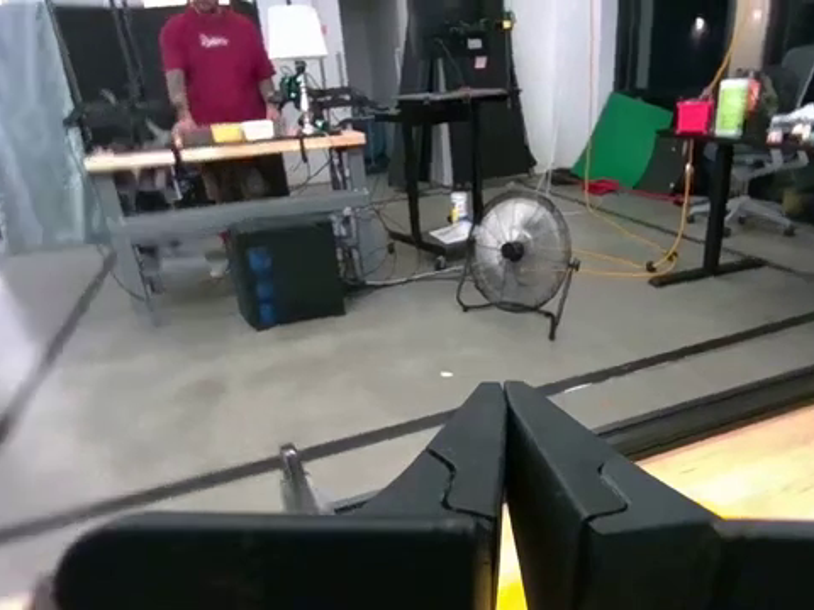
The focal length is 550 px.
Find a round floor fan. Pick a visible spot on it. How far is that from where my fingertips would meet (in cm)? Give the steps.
Where the fingertips would meet: pixel (498, 406), depth ~ 11.0 cm
Round floor fan: pixel (519, 263), depth ~ 233.1 cm
Ahead = object depth - fingertip depth = 233.1 - 11.0 = 222.1 cm
Right of the fingertips ~ 29.6 cm
Down from the fingertips ~ -22.1 cm
Straight-line distance = sqrt(ahead**2 + right**2 + down**2) = sqrt(222.1**2 + 29.6**2 + (-22.1)**2) = 225.2 cm
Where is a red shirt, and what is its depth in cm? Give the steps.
Pixel: (211, 43)
Edge pixels: (164, 70), (269, 59)
Apparent size = sqrt((269 - 164)**2 + (70 - 59)**2) = 106 px
Real size ~ 46.6 cm
Distance = focal length * real size / apparent size = 550 * 46.6 / 106 = 241.8 cm
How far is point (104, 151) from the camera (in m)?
2.276
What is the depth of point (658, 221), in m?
3.713
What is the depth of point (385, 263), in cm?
327.4
